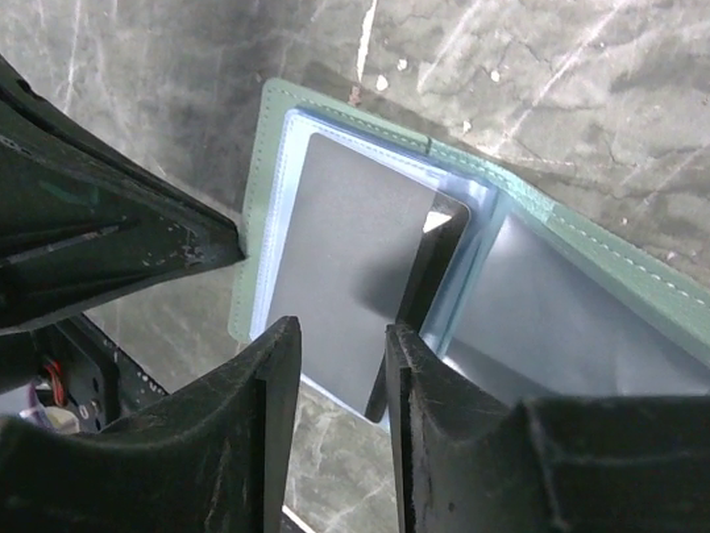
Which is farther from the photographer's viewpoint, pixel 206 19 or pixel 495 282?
pixel 206 19

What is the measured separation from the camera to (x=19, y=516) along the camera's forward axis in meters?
0.03

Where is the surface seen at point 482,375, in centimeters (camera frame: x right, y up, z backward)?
(3.7, -3.2, -15.1)

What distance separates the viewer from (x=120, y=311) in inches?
11.95

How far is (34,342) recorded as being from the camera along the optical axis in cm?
35.4

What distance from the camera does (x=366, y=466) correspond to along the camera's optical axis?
20.2 cm

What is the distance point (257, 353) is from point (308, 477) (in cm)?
13.6

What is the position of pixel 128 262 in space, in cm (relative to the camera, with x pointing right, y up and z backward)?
(-7.6, 0.1, -17.4)

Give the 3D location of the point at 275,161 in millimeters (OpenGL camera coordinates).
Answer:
(-27, 36, -179)

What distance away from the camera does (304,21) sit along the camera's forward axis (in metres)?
0.17

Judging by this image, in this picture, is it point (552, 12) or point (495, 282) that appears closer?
point (552, 12)

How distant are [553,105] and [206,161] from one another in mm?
143

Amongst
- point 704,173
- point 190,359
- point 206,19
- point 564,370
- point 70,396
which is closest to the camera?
point 704,173

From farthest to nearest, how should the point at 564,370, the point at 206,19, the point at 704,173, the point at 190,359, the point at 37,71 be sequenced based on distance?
1. the point at 37,71
2. the point at 190,359
3. the point at 206,19
4. the point at 564,370
5. the point at 704,173

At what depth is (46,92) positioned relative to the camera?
290mm

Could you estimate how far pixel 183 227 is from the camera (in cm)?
17.4

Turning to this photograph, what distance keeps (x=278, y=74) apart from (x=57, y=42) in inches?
6.46

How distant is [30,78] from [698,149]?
1.087 feet

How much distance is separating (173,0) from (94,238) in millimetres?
103

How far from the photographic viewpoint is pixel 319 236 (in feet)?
0.54

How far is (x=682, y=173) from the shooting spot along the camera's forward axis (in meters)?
0.11

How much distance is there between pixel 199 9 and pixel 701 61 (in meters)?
0.17
